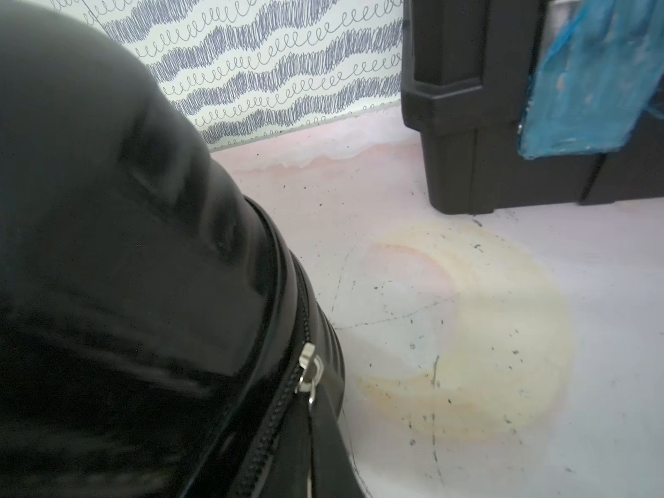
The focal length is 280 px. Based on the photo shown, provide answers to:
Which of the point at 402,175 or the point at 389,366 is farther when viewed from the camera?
the point at 402,175

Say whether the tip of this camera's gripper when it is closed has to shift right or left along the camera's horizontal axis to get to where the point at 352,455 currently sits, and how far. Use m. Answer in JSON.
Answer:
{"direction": "right", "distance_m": 0.021}

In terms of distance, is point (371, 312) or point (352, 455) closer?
point (352, 455)

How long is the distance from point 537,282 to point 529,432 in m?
0.086

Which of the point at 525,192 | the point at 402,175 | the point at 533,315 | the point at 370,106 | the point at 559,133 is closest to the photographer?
the point at 559,133

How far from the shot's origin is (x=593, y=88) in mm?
140

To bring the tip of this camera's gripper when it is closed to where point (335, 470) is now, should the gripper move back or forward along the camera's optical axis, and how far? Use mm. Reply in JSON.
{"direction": "back", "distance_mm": 31}

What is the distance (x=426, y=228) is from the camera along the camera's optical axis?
24.9 cm

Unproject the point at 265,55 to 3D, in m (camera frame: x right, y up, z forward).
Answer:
(-0.090, 0.242, 0.363)

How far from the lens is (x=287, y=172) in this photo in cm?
35.8

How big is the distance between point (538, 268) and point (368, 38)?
11.75 inches

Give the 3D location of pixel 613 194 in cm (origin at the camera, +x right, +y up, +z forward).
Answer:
(18.6, 3.4, 20.5)

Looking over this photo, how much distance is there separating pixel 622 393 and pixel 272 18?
0.434 metres

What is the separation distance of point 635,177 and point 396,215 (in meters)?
0.148

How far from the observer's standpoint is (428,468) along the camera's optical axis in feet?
0.533

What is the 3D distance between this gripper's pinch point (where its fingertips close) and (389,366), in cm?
11.5

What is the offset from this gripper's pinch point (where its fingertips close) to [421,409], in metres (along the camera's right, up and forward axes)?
(0.063, -0.042, 0.083)

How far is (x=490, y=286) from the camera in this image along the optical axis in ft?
0.683

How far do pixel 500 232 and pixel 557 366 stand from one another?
0.092 metres

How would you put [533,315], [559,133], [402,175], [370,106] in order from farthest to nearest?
[370,106] > [402,175] > [533,315] > [559,133]

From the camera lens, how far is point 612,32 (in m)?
0.125

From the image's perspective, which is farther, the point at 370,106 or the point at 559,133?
the point at 370,106

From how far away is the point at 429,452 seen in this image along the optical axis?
0.166 metres

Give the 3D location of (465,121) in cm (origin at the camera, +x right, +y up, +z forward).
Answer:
(7.4, 6.7, 16.4)

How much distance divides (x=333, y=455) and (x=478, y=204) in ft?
0.685

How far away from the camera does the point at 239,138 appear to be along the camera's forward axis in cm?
46.1

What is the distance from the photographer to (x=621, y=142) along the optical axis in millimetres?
158
